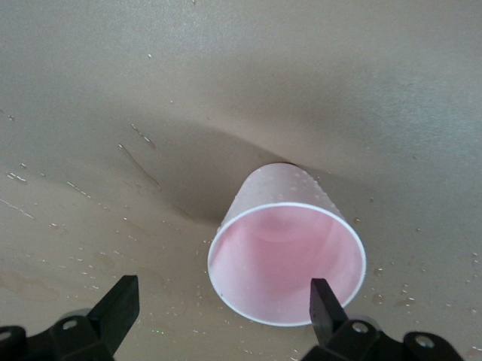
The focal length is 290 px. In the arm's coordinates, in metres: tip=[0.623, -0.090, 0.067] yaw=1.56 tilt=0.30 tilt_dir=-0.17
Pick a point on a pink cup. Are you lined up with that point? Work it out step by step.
Pink cup: at (283, 236)
Going straight down, the gripper lands at: (225, 293)
Offset right in the picture ≈ 0.038 m
Offset up in the picture ≈ -0.003 m
Picture right, in the arm's axes = (cos(yaw), sin(yaw)) = (cos(1.56), sin(1.56)) = (0.011, 1.000)
Picture up, in the arm's axes = (-sin(yaw), cos(yaw)) = (-1.000, 0.011)
Move = offset right · picture right + offset up · picture up = 0.038 · (0.011, 1.000) + (-0.003) · (-1.000, 0.011) = (0.003, 0.038) m
New position = tip + move = (0.623, -0.090) + (0.003, 0.038) = (0.626, -0.052) m
Distance to move = √(0.003² + 0.038²) = 0.038 m
Lined up (within 0.02 m)? 0.038 ≥ 0.02, so no
